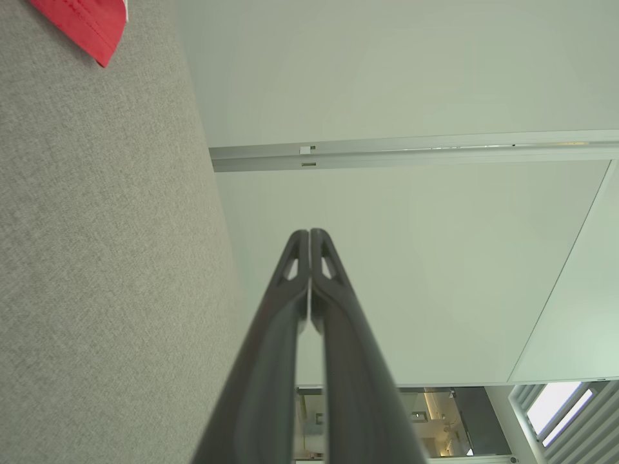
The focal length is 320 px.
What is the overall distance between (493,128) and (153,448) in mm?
777

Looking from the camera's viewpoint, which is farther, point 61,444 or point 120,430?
point 120,430

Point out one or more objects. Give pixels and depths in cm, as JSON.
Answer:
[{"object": "garment", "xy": [90, 26], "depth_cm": 16.4}]

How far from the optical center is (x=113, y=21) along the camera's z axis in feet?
0.583

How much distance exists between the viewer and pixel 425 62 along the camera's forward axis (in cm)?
60.6

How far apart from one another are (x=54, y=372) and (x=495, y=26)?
0.783 meters

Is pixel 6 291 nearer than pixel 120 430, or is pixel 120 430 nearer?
pixel 6 291

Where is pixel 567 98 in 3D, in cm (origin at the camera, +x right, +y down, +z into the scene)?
(52.9, -27.5, 63.0)

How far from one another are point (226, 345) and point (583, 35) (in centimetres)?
84.1

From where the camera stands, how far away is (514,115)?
651mm

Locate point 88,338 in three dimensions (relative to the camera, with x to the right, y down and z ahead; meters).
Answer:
(-0.136, 0.066, 0.188)

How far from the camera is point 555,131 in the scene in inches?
26.17

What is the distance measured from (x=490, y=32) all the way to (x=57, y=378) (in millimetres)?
779

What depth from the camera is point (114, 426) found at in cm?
21.0

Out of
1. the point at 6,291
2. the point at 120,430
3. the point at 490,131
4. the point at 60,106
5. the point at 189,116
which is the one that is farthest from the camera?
the point at 490,131

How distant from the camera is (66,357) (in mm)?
173

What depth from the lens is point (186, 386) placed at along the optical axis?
0.315 meters

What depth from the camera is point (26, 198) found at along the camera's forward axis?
147mm
